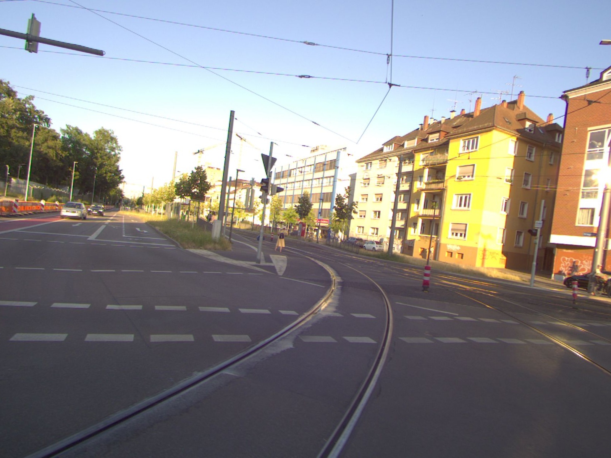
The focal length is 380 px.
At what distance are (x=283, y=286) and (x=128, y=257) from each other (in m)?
5.63

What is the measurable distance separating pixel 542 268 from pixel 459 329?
46812 mm

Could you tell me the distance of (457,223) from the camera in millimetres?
44689

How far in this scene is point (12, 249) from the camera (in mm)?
10658

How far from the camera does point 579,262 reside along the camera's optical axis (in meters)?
33.5

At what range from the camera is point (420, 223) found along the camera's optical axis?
50.2 m

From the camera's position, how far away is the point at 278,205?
2215 inches

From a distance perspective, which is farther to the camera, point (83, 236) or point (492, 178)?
point (492, 178)

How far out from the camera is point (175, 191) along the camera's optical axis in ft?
164

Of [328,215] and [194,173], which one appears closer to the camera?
[194,173]

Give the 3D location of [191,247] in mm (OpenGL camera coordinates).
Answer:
(-5289, -848, -17486)

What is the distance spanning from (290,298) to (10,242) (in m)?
10.5

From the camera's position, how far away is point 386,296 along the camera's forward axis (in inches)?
403

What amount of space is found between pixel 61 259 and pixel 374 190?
57890mm

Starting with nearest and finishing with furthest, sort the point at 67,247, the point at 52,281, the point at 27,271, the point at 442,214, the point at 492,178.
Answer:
1. the point at 52,281
2. the point at 27,271
3. the point at 67,247
4. the point at 492,178
5. the point at 442,214

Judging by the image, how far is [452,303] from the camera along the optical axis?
10.3 m

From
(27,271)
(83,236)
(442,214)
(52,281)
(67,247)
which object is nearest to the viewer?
(52,281)

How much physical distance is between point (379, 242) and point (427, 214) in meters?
8.39

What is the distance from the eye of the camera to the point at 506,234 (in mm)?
43216

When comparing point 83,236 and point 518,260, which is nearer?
point 83,236

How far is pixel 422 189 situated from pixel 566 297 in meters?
34.6

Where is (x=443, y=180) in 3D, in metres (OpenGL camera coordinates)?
(17.28, 5.81, -47.16)

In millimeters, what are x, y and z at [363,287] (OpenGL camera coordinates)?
(1754, -1691, -11292)
